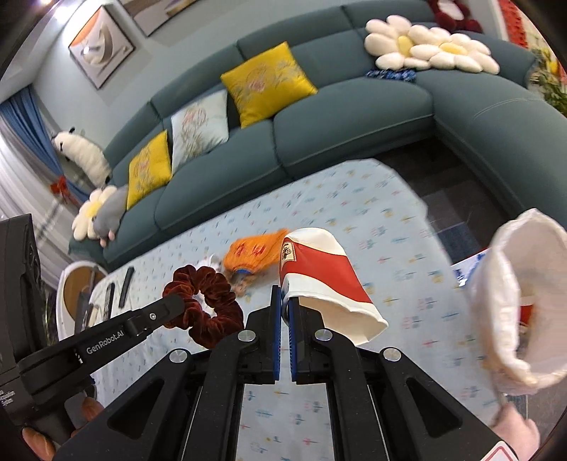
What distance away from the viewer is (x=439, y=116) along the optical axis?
59.3 cm

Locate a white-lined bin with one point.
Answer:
(521,304)

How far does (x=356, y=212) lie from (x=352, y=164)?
5.69 inches

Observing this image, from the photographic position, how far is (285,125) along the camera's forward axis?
2.791 feet

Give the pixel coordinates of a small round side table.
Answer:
[71, 294]

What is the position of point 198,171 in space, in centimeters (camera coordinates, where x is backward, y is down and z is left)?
(-96.0, -31.7, 41.1)

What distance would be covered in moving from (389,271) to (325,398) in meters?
0.190

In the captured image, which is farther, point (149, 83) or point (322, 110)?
point (149, 83)

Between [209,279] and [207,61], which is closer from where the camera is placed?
[209,279]

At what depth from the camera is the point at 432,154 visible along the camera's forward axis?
902 millimetres

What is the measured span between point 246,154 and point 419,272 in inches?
31.39

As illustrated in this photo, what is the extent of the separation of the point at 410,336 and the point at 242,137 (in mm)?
1016

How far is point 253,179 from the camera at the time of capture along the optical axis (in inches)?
33.81

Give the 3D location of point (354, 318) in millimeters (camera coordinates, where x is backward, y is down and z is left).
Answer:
(-125, 49, -43)

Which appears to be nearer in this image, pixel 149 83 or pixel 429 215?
pixel 429 215

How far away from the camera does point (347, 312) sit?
0.122 metres

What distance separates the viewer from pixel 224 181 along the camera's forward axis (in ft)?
2.873

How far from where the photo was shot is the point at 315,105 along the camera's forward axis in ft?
2.705

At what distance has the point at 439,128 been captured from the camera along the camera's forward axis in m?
0.639
